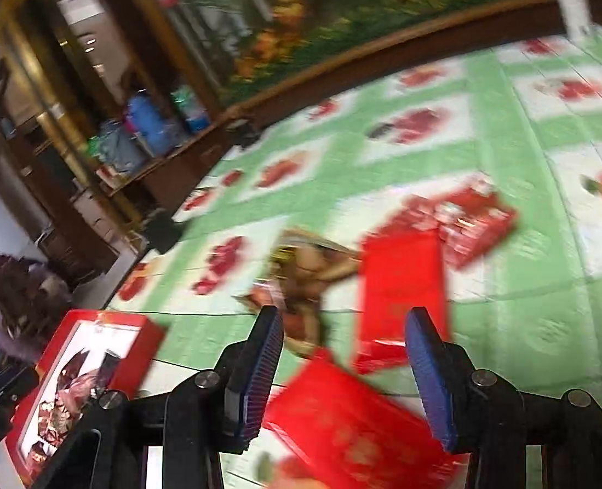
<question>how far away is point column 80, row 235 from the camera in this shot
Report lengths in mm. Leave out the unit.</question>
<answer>3283</answer>
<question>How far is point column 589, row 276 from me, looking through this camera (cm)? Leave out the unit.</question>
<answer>13.7</answer>
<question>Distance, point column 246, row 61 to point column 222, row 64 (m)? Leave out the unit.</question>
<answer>0.149</answer>
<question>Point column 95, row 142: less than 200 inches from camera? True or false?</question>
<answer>True</answer>
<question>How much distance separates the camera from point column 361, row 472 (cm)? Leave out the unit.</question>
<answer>12.6</answer>
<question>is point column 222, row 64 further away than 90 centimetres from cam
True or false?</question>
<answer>True</answer>
